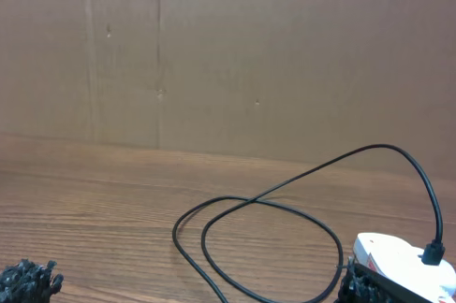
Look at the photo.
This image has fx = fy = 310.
Suppose I mirror this picture across its vertical axis. Would the white socket then appear on the left or right?
left

Which would a vertical shutter slit moving right-to-left across the frame expose first, the white socket or the charger?
the white socket

Would a stick that only spans the distance from the camera to the white socket be long enough to touch the charger from the camera?
no

Pushing a blind up over this picture from the bottom, which disappears first: the charger or the white socket?
the white socket

